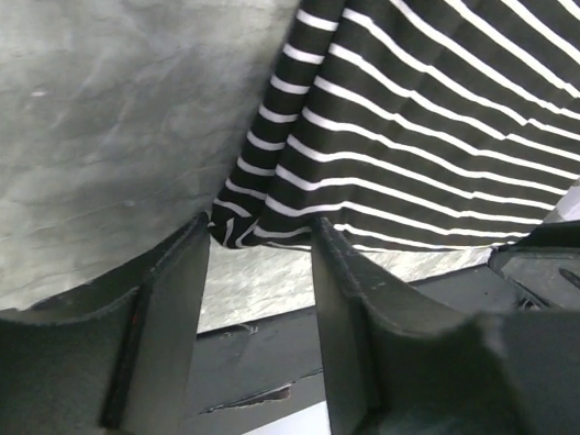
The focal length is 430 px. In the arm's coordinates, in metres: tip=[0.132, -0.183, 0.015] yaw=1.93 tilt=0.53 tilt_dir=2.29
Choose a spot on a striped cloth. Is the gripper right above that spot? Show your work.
Striped cloth: at (448, 84)
Where the gripper would land: (258, 225)
Error right in the picture ≈ 0.069 m
Error up in the picture ≈ 0.039 m
Picture right, in the arm's axes = (cos(yaw), sin(yaw)) = (cos(1.93), sin(1.93)) = (-0.352, 0.936)
Picture up, in the arm's axes = (-sin(yaw), cos(yaw)) = (-0.936, -0.352)
Move = error right · picture right + error up · picture up = 0.069 · (-0.352, 0.936) + 0.039 · (-0.936, -0.352) = (-0.061, 0.051) m
New position = tip + move = (0.132, -0.183) + (-0.061, 0.051) = (0.071, -0.132) m
Distance to move = √((-0.061)² + 0.051²) = 0.080 m
Lined up (within 0.02 m)? 0.080 ≥ 0.02, so no
